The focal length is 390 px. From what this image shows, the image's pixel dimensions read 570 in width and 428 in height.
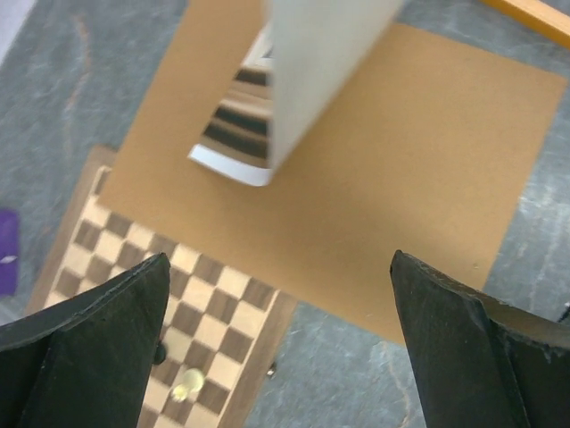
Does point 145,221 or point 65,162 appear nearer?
point 145,221

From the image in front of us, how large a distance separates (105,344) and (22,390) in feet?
0.099

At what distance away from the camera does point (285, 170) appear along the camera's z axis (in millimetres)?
403

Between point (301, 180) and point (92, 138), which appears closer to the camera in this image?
point (301, 180)

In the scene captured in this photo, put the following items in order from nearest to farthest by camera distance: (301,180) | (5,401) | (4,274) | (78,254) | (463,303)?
1. (5,401)
2. (463,303)
3. (301,180)
4. (78,254)
5. (4,274)

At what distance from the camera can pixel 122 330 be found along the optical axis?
10.5 centimetres

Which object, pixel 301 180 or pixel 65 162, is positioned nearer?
pixel 301 180

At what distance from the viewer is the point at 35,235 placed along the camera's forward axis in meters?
0.480

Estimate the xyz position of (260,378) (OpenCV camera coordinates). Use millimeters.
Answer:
(-26, 170, 398)

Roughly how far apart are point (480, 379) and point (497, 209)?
333mm

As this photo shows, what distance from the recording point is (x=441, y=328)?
104 millimetres

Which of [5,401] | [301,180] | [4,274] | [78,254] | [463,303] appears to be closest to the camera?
[5,401]

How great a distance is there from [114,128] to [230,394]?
33.3 centimetres

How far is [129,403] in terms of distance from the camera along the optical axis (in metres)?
0.110

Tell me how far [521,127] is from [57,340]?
1.382ft

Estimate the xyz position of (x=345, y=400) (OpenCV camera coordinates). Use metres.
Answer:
(0.064, 0.197, 0.405)

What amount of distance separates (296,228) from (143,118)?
0.213 meters

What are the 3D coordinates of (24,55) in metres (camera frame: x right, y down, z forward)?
(-0.332, -0.202, 0.491)

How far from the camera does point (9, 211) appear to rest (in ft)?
1.569

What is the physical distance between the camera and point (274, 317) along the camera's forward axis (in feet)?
1.301

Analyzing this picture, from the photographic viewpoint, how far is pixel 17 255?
481mm

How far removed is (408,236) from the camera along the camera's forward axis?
1.246ft

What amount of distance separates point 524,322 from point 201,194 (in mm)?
364
